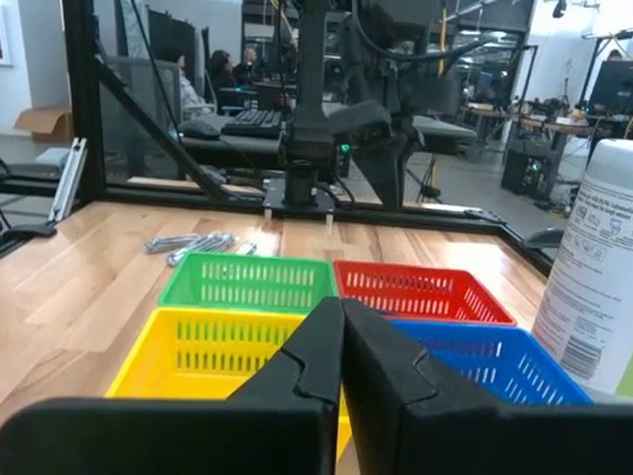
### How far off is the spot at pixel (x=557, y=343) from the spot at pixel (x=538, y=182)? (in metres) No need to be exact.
They're about 4.4 m apart.

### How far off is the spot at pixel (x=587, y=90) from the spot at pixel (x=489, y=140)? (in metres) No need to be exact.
They're about 1.0 m apart.

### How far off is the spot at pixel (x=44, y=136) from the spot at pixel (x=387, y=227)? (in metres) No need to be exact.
They're about 4.6 m apart.

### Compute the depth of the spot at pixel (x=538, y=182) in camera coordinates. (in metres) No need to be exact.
Depth: 4.3 m.

